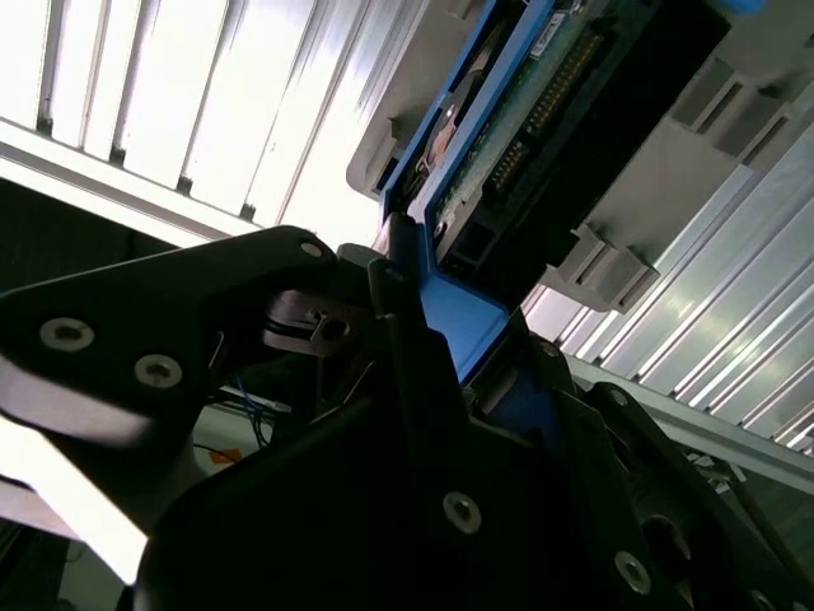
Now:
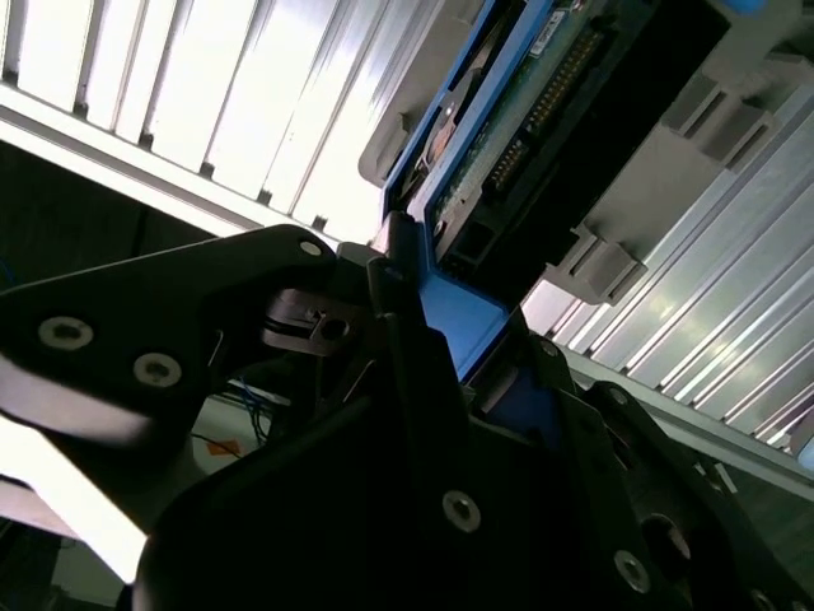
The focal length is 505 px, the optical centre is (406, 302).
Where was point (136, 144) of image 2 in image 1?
[107, 161]
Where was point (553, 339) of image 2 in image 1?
[561, 347]
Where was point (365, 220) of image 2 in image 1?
[356, 230]
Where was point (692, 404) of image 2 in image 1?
[707, 409]
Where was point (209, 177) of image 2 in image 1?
[187, 193]
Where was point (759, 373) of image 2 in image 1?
[778, 376]
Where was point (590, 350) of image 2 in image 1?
[600, 358]
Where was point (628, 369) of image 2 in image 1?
[640, 377]
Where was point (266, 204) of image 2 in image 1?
[249, 219]
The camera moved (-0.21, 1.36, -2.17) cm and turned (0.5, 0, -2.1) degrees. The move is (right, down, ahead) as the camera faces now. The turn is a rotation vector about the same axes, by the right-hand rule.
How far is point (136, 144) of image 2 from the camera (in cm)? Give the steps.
In image 1: (107, 161)
Lens distortion: small
With the camera's turn undone = (107, 161) rotated by (-0.5, 0, 2.1) degrees = (113, 155)
Parallax in x = 113 - 136 = -23 px
Pixels from centre = 113 - 406 = -293 px
Depth = (focal length * move right - pixels from centre * move ahead) / parallax = (505 * (-0.21) - (-293) * (-2.17)) / (-23) = (-106.05 - 635.81) / (-23) = -741.86 / (-23) = 32.3 cm
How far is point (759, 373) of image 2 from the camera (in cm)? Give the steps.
In image 1: (778, 376)
Lens distortion: small
With the camera's turn undone = (778, 376) rotated by (-0.5, 0, 2.1) degrees = (775, 394)
Parallax in y = 394 - 373 = 21 px
Pixels from centre = 394 - 302 = 92 px
Depth = (focal length * move down - pixels from centre * move ahead) / parallax = (505 * 1.36 - 92 * (-2.17)) / 21 = (686.8 - (-199.64)) / 21 = 886.44 / 21 = 42.2 cm
